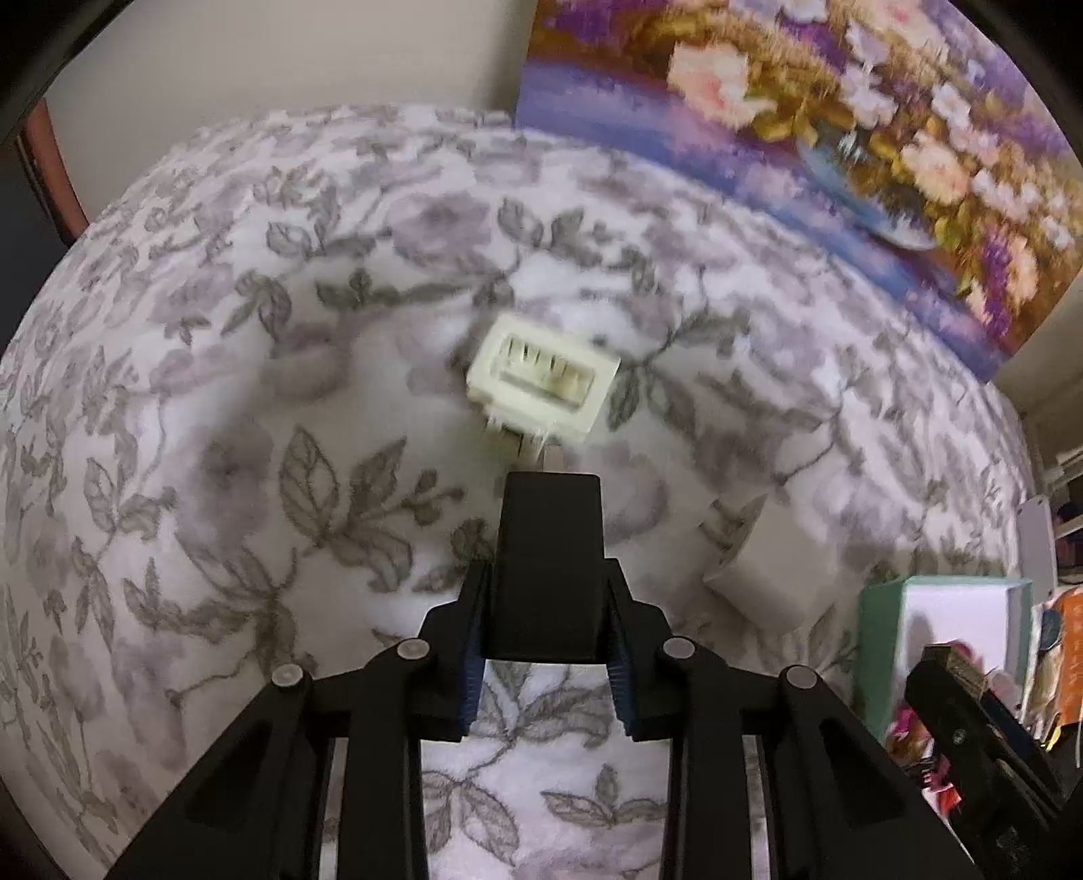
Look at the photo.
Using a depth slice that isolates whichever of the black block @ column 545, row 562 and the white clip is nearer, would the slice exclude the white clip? yes
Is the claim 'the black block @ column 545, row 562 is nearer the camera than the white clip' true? yes
